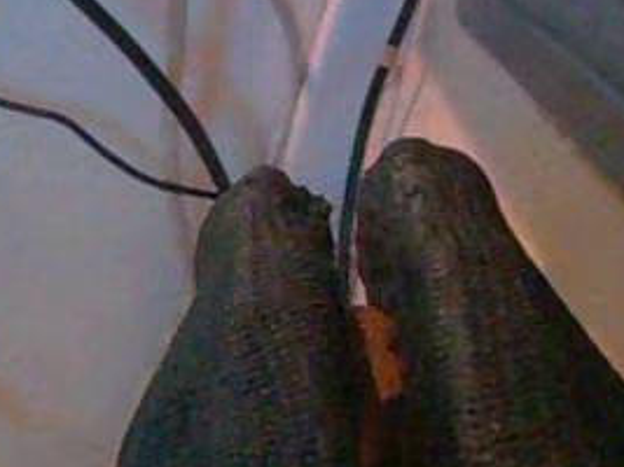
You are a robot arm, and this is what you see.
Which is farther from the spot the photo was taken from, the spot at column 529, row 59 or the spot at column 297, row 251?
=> The spot at column 529, row 59.
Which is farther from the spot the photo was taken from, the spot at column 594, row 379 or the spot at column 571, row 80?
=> The spot at column 571, row 80.
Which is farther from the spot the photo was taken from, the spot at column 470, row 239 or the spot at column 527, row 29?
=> The spot at column 527, row 29.
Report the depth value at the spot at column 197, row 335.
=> 72mm.
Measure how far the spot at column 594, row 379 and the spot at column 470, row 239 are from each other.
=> 15mm.
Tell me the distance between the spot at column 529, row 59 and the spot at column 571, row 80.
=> 32mm.
